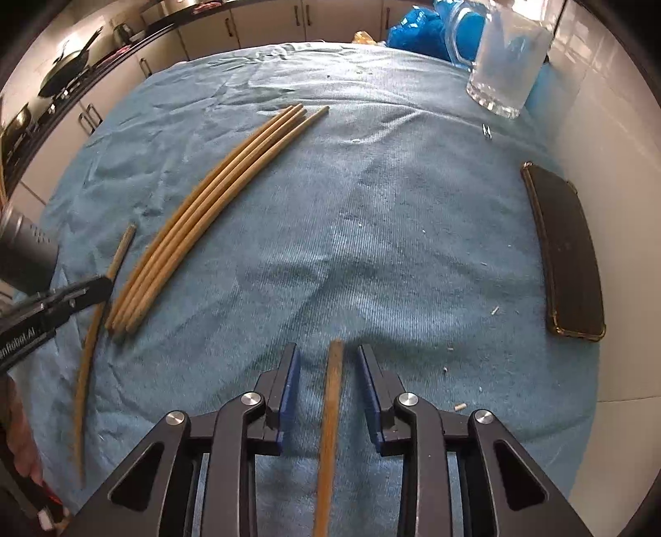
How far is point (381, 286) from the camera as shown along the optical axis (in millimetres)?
139

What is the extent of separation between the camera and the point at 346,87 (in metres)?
0.207

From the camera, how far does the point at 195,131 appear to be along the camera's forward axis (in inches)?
7.64

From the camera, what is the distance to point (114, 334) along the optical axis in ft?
0.434

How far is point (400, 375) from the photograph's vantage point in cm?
12.3

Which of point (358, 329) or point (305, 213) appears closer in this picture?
point (358, 329)

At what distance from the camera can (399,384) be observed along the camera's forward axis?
88mm

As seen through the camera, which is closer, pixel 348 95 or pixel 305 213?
pixel 305 213

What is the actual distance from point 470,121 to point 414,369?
24.7 cm

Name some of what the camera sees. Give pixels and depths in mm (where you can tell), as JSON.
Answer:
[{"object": "glass mug", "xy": [508, 57]}, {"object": "black phone", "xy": [569, 252]}, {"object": "loose wooden chopstick", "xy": [330, 413], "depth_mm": 117}, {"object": "blue plastic bag", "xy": [417, 22]}]

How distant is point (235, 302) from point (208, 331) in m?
0.023

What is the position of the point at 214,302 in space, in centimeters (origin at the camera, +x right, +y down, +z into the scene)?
(-6.5, 1.0, 13.8)

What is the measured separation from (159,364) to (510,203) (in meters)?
0.277

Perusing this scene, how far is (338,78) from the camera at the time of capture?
215mm

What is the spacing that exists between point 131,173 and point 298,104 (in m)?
0.183

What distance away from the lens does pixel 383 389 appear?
3.35 inches

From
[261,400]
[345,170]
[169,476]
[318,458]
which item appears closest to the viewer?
[169,476]

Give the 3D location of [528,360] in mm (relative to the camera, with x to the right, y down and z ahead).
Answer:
(130, 48, 119)
